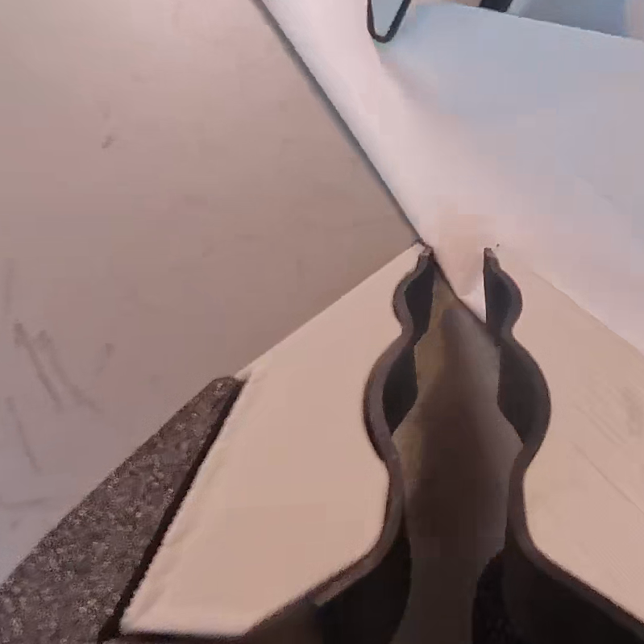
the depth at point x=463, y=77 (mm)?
162 millimeters.

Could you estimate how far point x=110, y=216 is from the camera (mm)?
167 millimeters.

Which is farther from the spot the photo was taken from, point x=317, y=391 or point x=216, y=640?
Point x=317, y=391.

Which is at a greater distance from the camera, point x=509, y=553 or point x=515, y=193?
Point x=515, y=193.

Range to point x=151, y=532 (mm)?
79 millimeters.

